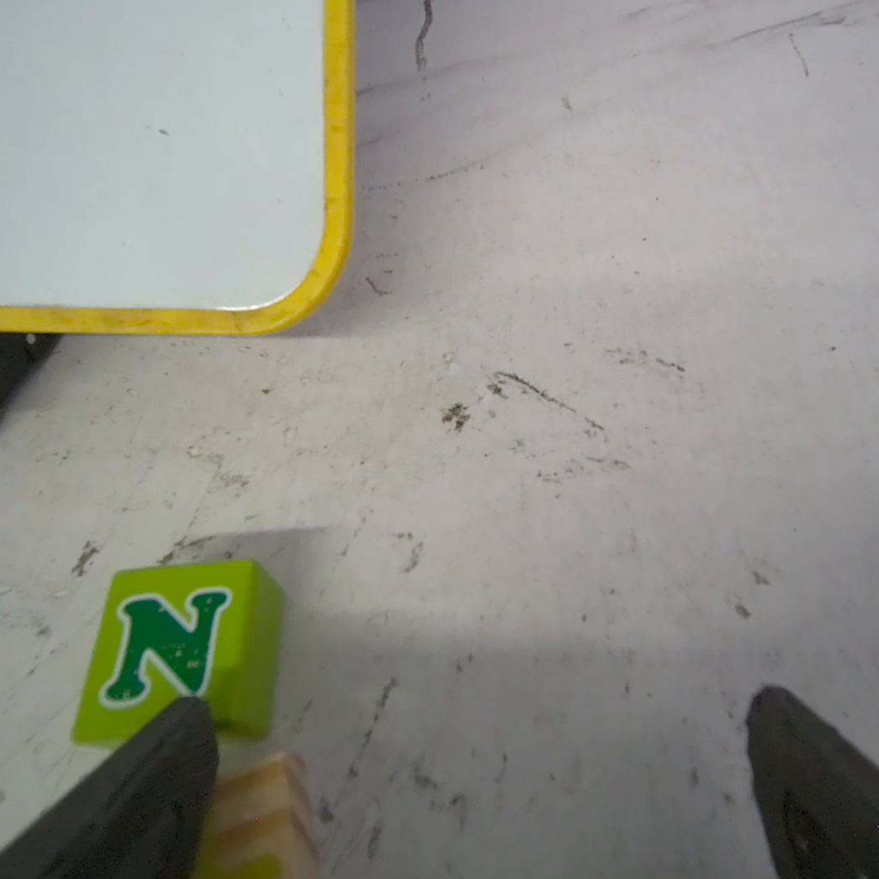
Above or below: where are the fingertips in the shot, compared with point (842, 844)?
above
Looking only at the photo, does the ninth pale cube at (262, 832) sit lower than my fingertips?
yes
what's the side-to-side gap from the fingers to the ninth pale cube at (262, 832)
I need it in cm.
left 3.5 cm
